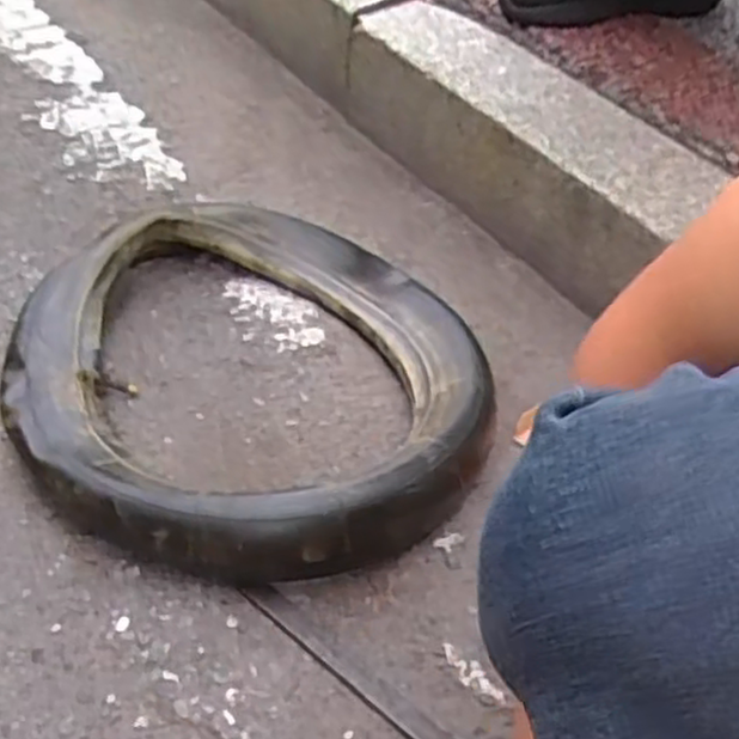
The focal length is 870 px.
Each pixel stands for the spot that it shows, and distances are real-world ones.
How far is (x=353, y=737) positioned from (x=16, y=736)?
0.217 m

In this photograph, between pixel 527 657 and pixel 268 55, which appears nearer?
pixel 527 657

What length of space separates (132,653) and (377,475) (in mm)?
212

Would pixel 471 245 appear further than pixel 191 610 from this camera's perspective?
Yes

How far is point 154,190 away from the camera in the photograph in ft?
3.238

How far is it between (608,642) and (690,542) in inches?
1.21

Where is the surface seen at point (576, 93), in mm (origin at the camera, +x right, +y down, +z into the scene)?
(206, -273, 938)

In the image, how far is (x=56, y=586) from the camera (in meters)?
0.605

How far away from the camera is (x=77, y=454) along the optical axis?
2.074 ft

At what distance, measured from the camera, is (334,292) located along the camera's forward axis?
2.793ft

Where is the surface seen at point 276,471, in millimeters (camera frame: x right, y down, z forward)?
(-77, 86, 720)

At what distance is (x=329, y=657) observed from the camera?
58.9 cm

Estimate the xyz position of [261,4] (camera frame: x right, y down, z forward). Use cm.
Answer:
(-14.3, -46.9, 118.8)

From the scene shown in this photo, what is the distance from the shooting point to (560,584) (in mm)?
224

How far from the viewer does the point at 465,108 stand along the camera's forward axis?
92.8 cm

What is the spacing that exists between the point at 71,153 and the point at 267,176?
0.744ft

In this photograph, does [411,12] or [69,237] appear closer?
[69,237]

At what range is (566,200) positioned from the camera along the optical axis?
2.772 feet

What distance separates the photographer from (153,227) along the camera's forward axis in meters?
0.815

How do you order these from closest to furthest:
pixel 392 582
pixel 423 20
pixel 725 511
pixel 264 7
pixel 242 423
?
1. pixel 725 511
2. pixel 392 582
3. pixel 242 423
4. pixel 423 20
5. pixel 264 7

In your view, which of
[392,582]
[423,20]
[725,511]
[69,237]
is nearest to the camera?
[725,511]

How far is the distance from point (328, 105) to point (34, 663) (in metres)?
0.811

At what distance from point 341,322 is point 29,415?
313 mm
